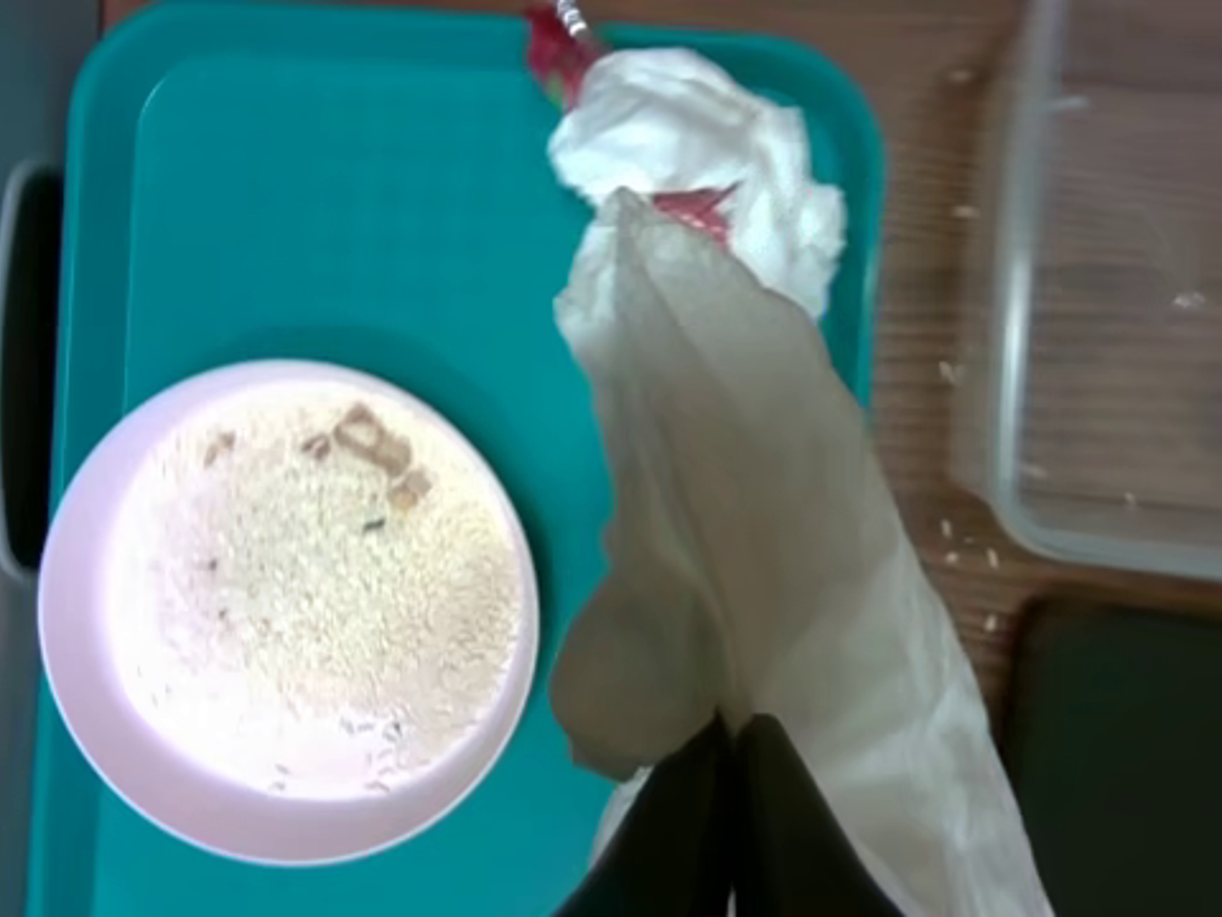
The span of the white bowl near (258,826) from edge to edge is 182 mm.
The actual distance between the white bowl near (258,826) and the teal tray near (324,215) is close to 236 mm.
Measured from the camera, the teal tray near (324,215) is 318 mm away.
